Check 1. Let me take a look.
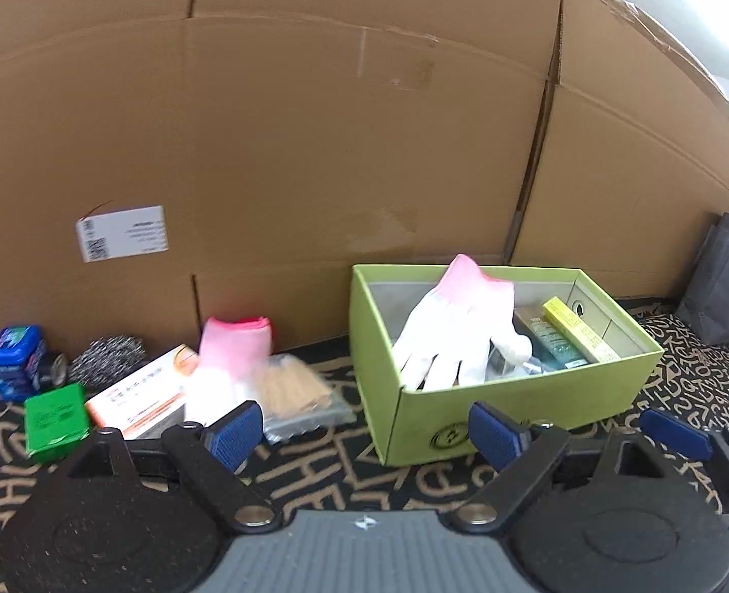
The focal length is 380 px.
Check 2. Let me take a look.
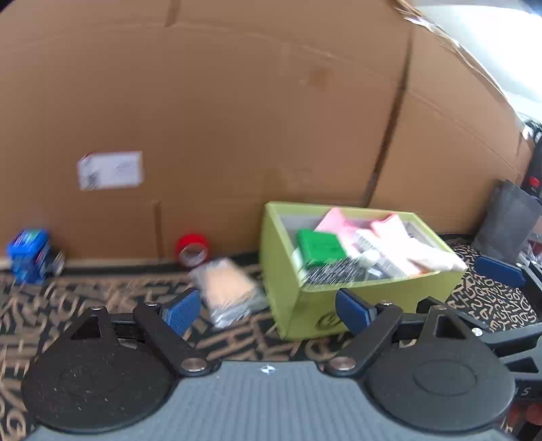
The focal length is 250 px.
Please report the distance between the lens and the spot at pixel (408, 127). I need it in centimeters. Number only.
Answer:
37.4
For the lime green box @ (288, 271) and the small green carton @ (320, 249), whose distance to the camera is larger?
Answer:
small green carton
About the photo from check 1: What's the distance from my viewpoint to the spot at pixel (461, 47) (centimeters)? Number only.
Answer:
27.4
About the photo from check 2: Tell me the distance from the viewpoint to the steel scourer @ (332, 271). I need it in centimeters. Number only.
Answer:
26.4
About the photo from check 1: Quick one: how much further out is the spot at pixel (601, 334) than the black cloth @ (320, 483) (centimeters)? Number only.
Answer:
12.5
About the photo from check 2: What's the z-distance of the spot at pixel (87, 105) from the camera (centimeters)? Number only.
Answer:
21.4
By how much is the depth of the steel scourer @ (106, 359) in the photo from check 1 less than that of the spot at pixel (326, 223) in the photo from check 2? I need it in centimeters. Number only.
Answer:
8.8
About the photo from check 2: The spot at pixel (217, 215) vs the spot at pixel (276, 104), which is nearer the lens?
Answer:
spot at pixel (276, 104)
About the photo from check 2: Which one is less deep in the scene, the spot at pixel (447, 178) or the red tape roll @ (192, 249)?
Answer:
red tape roll @ (192, 249)
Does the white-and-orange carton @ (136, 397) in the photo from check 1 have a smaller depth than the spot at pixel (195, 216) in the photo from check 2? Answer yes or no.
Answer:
Yes
